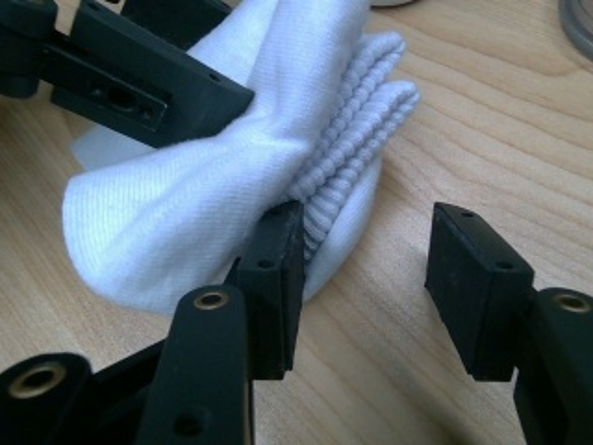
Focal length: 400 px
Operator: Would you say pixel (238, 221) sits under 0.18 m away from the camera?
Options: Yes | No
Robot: Yes
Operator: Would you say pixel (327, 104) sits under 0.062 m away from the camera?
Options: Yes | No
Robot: No
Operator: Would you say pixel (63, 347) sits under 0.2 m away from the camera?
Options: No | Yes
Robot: Yes
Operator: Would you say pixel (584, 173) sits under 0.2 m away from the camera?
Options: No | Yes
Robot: Yes
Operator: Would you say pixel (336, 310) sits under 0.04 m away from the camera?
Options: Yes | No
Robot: No
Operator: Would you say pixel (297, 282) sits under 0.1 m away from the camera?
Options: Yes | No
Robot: Yes
